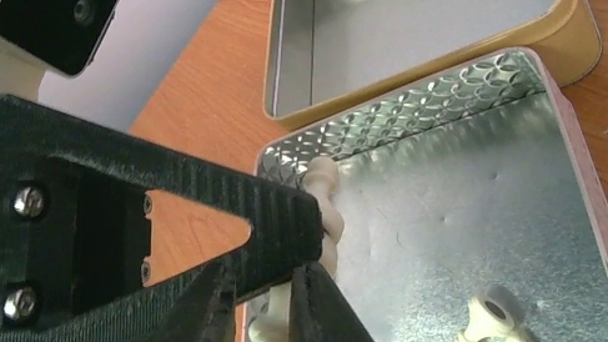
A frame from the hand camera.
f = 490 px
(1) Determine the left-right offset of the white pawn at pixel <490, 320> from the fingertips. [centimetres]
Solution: Looks like 9.6 cm to the right.
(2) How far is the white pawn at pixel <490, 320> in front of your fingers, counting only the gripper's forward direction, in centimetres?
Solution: Close to 7.5 cm.
